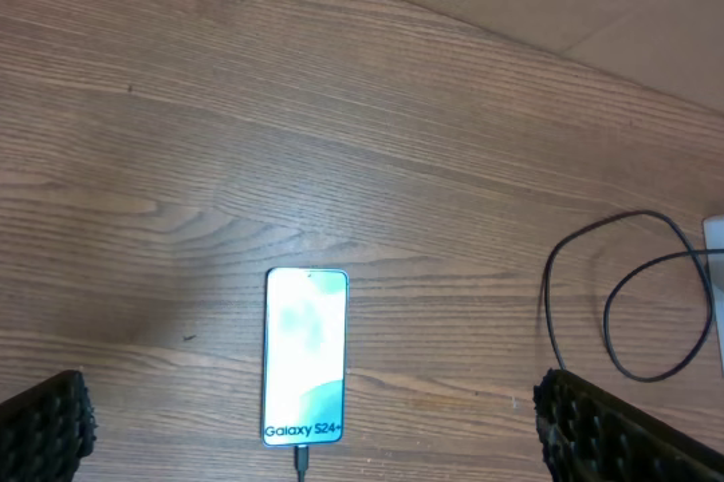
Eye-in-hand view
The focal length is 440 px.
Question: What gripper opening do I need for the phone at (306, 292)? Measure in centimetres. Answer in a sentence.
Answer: The phone at (306, 292) has a width of 7.4 centimetres.

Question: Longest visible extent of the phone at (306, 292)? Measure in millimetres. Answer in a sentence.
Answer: The actual length of the phone at (306, 292) is close to 155 millimetres.

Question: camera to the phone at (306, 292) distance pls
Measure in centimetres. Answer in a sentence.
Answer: Along the camera's viewing axis, the phone at (306, 292) is 39.2 centimetres out.

